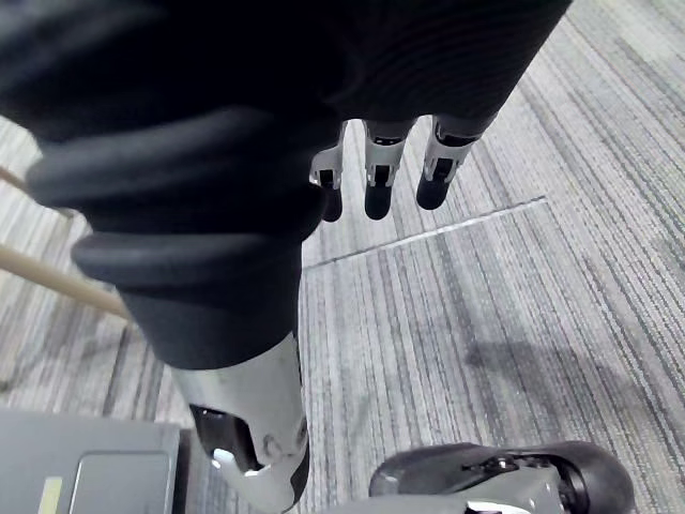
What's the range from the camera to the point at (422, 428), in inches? approximately 11.4 in
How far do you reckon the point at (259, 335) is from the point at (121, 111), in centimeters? approximately 4.3 cm
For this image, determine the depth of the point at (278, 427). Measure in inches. approximately 3.1 in
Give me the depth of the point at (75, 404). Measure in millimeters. approximately 479 mm
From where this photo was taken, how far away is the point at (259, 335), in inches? approximately 2.5 in
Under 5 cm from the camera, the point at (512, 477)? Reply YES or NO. NO
